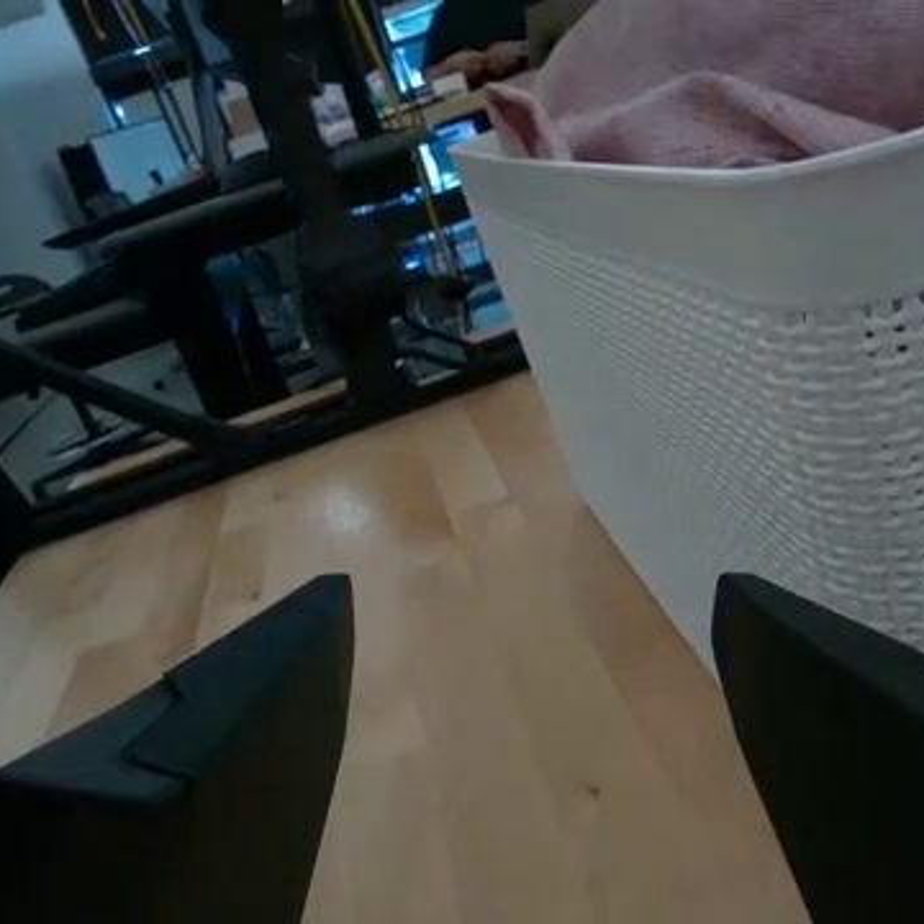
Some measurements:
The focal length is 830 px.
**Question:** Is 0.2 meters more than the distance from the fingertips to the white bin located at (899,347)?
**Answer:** yes

